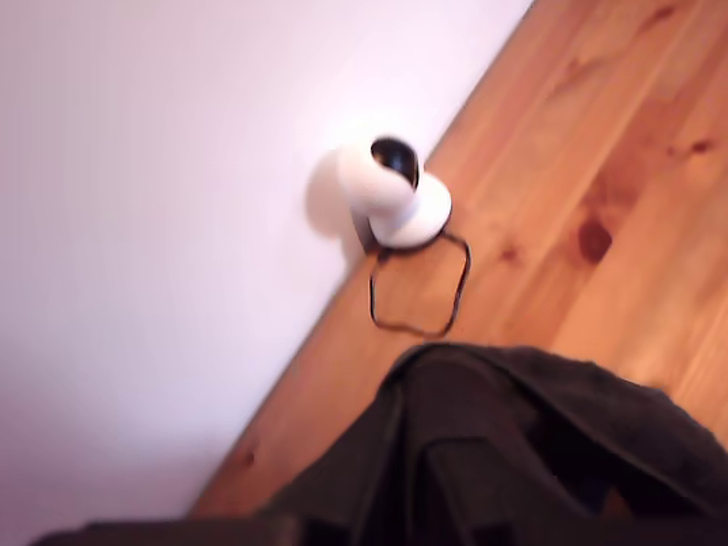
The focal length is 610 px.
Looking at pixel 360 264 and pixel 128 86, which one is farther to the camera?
pixel 360 264

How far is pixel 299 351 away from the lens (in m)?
0.640

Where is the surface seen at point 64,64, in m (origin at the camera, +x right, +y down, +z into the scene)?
(-0.201, -0.141, 0.426)

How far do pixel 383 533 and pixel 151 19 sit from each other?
0.448 m

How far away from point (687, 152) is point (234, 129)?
14.80 inches

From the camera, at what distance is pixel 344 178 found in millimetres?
556

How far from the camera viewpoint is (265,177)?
1.821ft

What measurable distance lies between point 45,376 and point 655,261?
0.475m

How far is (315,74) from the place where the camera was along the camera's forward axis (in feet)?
1.819

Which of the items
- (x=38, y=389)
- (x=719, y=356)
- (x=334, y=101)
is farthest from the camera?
(x=334, y=101)

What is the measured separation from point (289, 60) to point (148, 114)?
0.435 feet

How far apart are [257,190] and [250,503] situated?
289 millimetres

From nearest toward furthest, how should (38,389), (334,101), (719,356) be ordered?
(719,356) < (38,389) < (334,101)

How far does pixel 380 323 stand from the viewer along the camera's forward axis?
0.595m

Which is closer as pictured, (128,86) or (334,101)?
(128,86)

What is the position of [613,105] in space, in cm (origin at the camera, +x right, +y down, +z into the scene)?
(23.2, -15.7, 56.3)

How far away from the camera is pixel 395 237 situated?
60.0 cm

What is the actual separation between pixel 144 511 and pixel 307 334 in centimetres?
22.1

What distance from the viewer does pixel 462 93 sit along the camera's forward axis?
2.229ft

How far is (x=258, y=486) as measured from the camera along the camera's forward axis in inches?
22.99

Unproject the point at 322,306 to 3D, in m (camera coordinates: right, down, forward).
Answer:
(-0.043, 0.035, 0.645)

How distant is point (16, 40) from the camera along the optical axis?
1.325 ft
